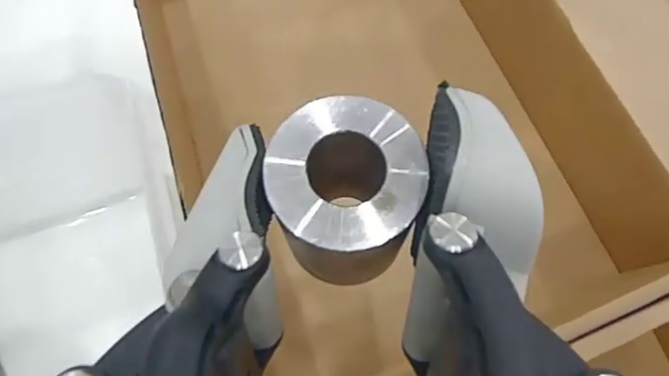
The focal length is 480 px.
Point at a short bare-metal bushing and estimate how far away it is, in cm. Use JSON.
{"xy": [342, 229], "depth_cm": 10.5}
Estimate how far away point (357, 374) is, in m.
0.230
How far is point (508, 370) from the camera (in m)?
0.067
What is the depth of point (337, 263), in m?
0.111
